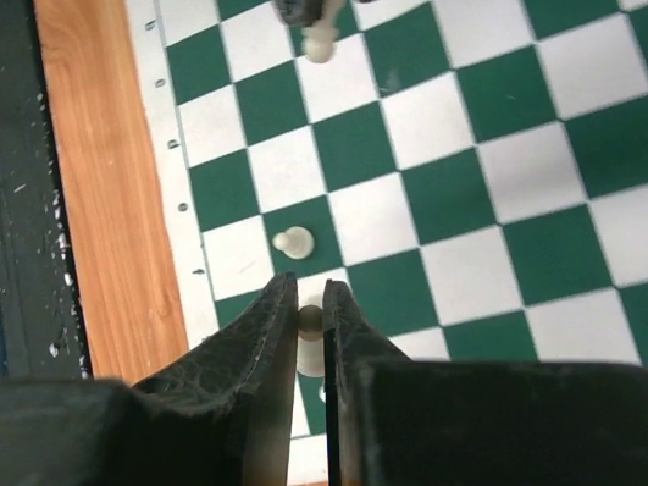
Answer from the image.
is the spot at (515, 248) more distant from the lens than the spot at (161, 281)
no

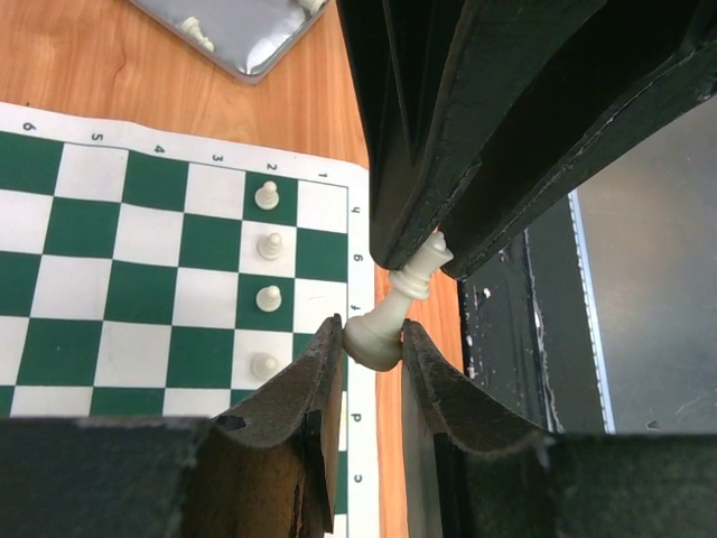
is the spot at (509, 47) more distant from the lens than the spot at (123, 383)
no

